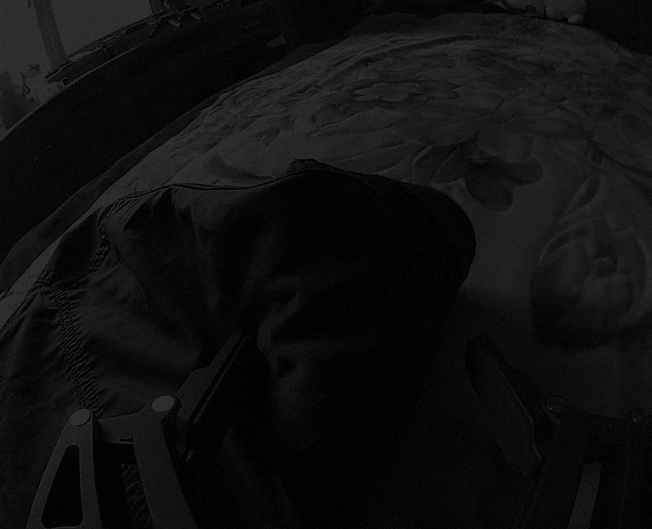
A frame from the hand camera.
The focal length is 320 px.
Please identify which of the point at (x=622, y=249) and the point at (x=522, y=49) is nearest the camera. The point at (x=622, y=249).
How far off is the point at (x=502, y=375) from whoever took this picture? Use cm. 8.3 cm.
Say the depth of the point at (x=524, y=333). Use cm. 13.9 cm.
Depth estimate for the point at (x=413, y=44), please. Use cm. 63.7 cm.
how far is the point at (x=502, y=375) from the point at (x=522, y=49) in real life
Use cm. 80.6 cm.
